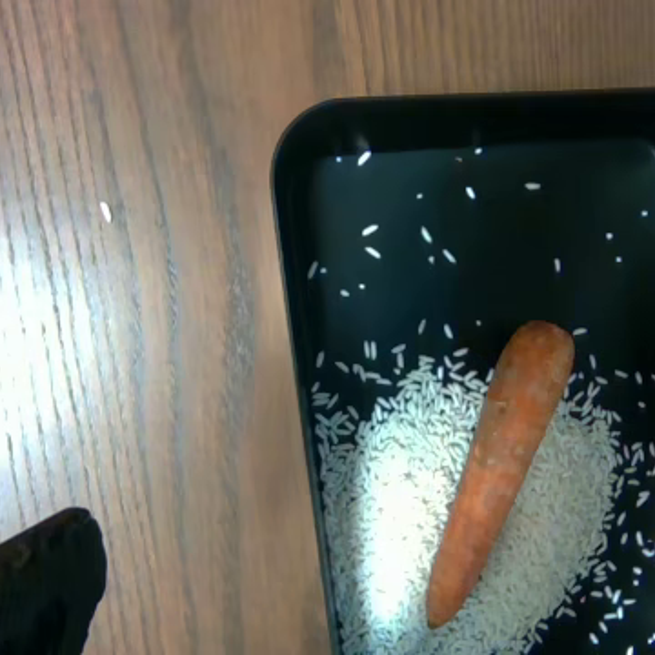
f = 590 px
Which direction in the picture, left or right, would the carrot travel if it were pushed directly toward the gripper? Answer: left
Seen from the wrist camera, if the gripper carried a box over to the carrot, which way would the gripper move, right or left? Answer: right
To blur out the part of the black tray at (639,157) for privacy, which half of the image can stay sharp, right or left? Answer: left
